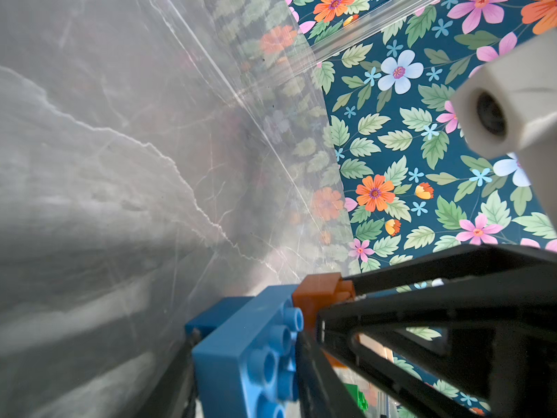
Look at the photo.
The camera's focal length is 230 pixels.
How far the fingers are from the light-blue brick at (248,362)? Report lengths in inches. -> About 1.2 inches.
